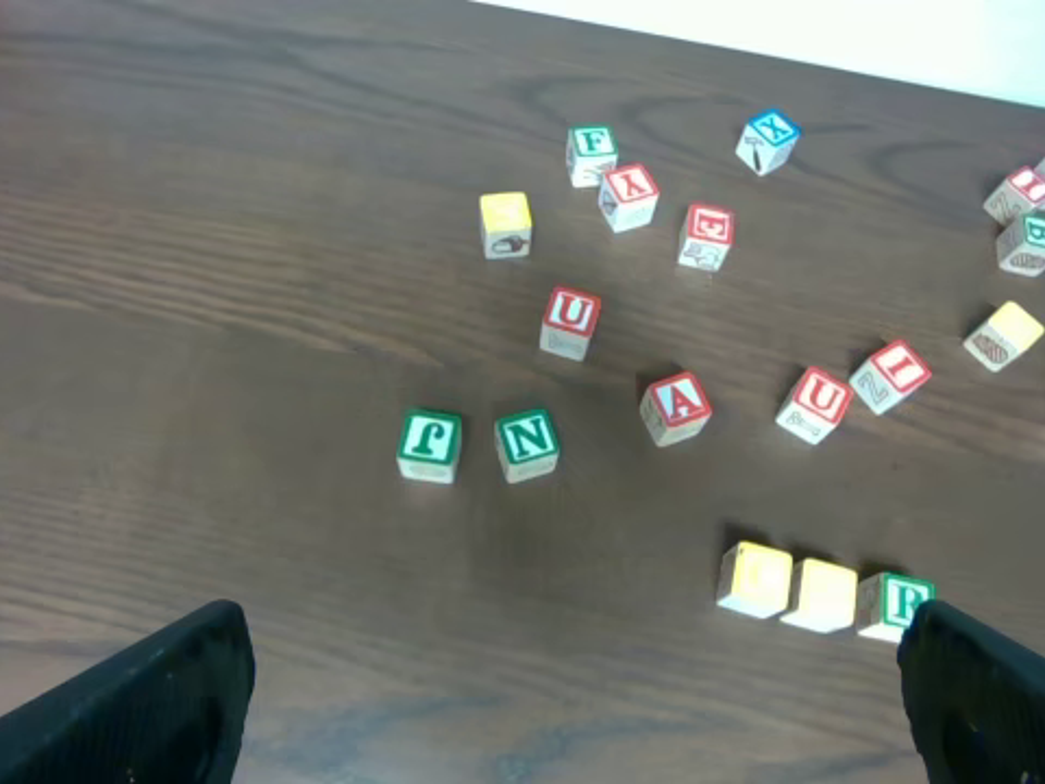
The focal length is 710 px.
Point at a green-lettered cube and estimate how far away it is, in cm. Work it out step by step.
Pixel: (432, 427)
Edges: (425, 481), (435, 412)
Size in pixels = √((435 - 425)² + (481 - 412)²) = 70 px
Real size ≈ 3.9 cm
Depth = focal length × real size / size in pixels = 710 × 3.9 / 70 = 39.6 cm
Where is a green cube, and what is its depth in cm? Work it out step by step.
Pixel: (893, 595)
Edges: (885, 639), (900, 575)
Size in pixels = √((900 - 885)² + (639 - 575)²) = 66 px
Real size ≈ 3.5 cm
Depth = focal length × real size / size in pixels = 710 × 3.5 / 66 = 37.7 cm
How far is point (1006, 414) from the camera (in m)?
0.47
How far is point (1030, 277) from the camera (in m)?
0.52
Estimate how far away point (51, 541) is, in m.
0.37
